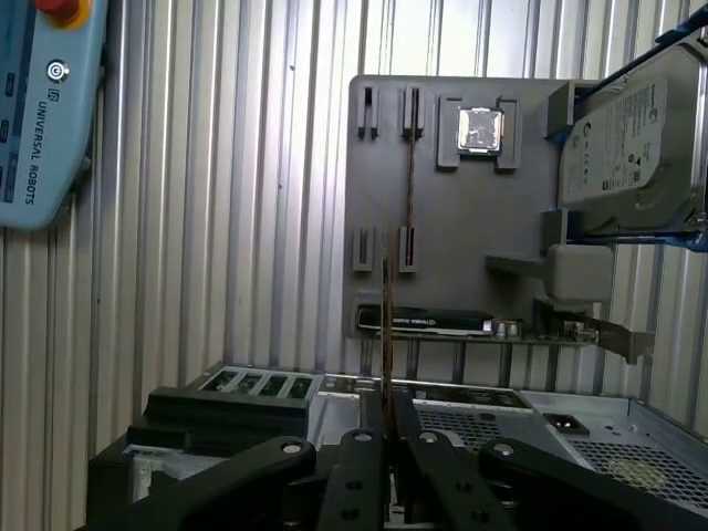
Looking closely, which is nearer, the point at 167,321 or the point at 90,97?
the point at 90,97

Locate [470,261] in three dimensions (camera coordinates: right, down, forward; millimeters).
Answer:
(95, -7, 357)

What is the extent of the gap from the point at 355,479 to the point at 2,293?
420 mm

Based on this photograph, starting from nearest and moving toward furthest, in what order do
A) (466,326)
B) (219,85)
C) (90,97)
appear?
1. (466,326)
2. (90,97)
3. (219,85)

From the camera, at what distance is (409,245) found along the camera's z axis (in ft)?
1.128

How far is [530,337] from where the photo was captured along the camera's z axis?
0.284 meters

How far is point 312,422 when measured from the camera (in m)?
0.269

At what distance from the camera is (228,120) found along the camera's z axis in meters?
0.361

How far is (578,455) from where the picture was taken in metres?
0.250

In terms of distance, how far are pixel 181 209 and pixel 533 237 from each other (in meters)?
0.292

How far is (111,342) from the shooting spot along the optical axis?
37.4cm

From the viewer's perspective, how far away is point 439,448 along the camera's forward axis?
108mm

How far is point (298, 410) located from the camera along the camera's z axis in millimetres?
238

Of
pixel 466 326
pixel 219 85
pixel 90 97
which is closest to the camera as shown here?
pixel 466 326

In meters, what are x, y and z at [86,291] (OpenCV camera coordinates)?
(-0.230, 0.018, 0.372)

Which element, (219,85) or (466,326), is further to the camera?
(219,85)

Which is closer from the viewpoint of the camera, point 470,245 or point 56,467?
point 470,245

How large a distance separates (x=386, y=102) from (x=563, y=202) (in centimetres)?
16.0

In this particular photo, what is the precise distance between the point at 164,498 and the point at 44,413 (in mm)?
386

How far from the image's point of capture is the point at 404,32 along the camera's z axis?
352 millimetres

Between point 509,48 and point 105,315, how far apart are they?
0.404 metres

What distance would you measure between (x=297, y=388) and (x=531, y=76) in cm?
30.7

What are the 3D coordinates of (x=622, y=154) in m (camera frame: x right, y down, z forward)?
(0.164, -0.071, 0.265)
